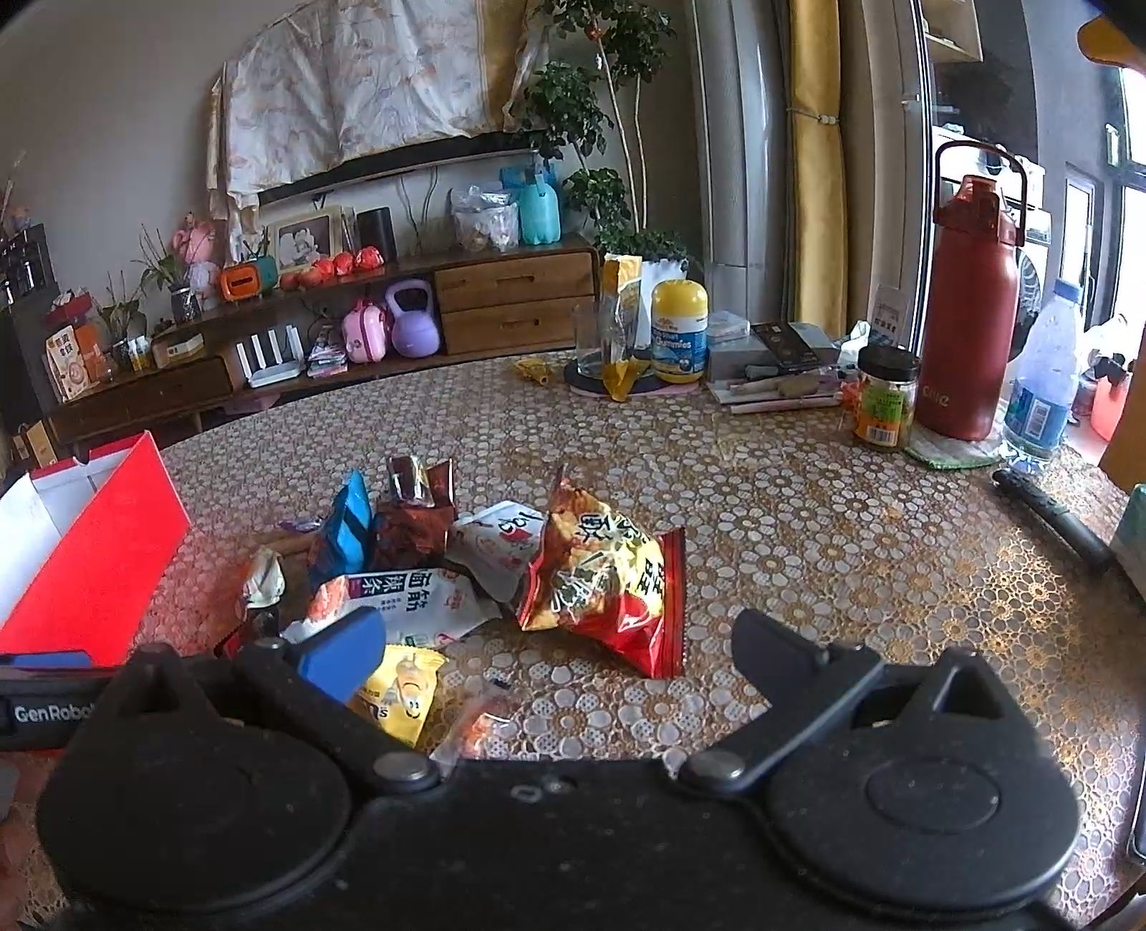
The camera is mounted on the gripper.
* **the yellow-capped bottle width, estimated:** 6.0 cm
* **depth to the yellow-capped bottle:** 53.0 cm
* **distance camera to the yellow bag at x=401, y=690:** 23.9 cm
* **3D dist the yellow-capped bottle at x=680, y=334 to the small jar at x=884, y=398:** 22.1 cm
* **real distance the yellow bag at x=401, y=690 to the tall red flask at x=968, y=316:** 54.4 cm
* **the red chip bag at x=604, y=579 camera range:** 25.7 cm
